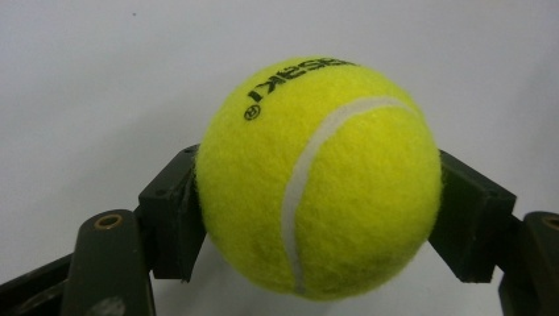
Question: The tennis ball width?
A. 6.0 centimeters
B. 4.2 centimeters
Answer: A. 6.0 centimeters

